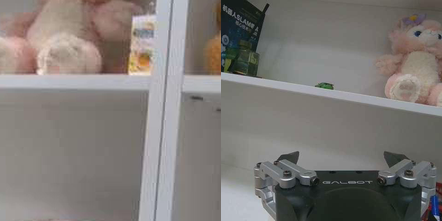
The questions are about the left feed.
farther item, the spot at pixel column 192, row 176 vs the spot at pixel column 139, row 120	spot at pixel column 139, row 120
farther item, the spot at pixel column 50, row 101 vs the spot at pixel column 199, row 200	spot at pixel column 50, row 101
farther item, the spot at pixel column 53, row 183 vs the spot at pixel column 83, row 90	spot at pixel column 53, row 183
